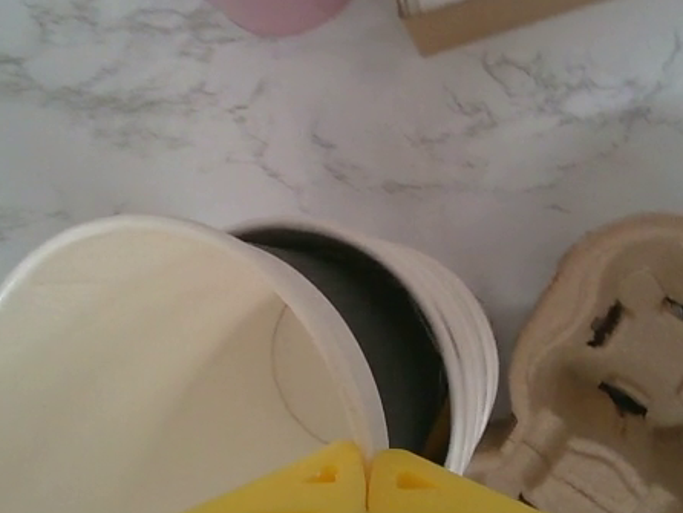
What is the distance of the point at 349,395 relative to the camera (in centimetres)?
9.0

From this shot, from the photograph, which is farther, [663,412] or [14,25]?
[14,25]

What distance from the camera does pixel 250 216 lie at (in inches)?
14.08

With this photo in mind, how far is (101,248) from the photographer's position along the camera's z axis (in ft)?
0.384

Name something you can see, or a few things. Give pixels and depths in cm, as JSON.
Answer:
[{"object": "takeout coffee cup", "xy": [135, 380], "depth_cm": 15.0}]

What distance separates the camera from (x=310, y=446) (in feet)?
0.561

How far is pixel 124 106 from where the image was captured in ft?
1.266

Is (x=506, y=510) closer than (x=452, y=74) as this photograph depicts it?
Yes

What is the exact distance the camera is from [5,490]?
0.124 metres

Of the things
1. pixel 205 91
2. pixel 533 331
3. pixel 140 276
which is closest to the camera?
pixel 140 276

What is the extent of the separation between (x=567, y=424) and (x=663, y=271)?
0.241 feet

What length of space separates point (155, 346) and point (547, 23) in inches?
10.16

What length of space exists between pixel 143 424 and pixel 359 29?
25.8 cm

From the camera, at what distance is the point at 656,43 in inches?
11.34

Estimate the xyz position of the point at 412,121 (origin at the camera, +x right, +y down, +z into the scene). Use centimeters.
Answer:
(3.9, -7.4, 32.7)

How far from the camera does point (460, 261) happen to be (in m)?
0.320

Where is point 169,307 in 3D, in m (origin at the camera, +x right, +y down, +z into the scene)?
(-0.042, 0.012, 0.150)

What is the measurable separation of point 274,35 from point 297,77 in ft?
0.094
